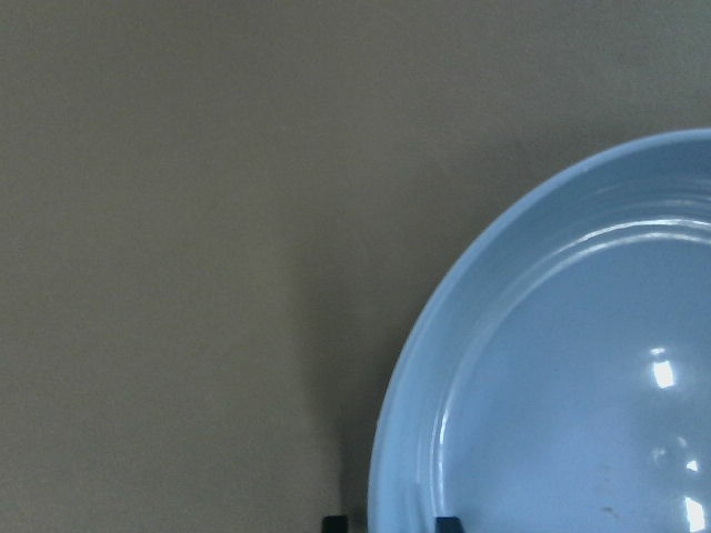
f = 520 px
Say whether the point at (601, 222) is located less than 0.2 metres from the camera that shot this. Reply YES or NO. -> YES
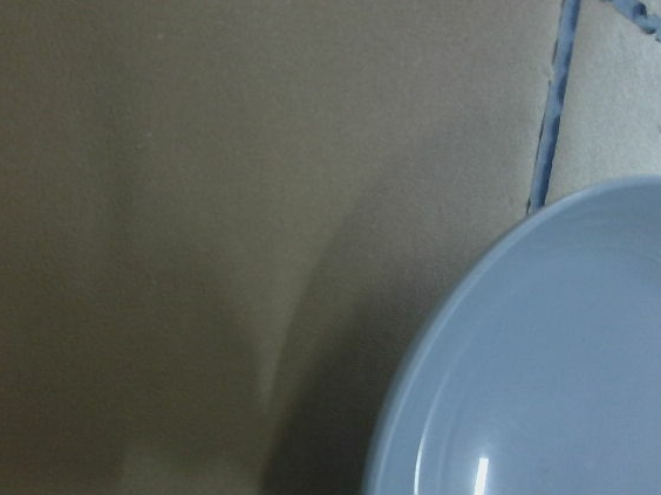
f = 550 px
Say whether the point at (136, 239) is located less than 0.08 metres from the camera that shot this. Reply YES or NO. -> NO
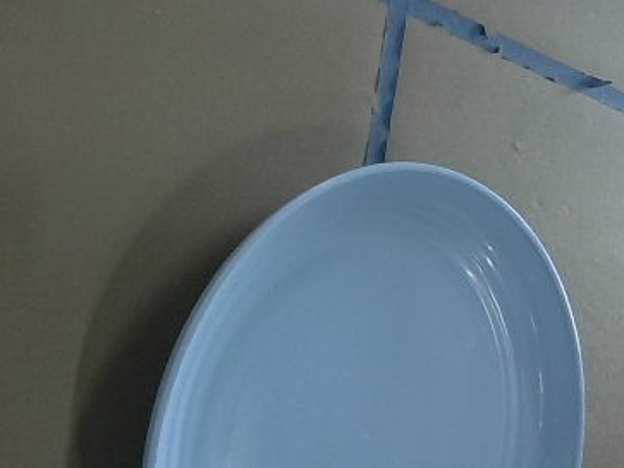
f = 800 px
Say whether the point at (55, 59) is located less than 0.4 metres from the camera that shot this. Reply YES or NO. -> YES
